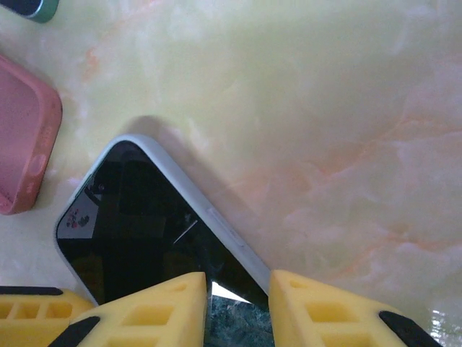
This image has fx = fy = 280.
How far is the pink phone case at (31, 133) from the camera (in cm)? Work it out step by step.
Real span ≈ 7.0 cm
Edge pixels: (31, 74), (31, 207)
Span in the image = 207 - 74 = 133 px
Distance from the camera = focal length × real span / span in the image = 280 × 7.0 / 133 = 14.7 cm
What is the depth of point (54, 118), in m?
0.14
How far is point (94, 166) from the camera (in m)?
0.12
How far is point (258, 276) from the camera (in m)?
0.10
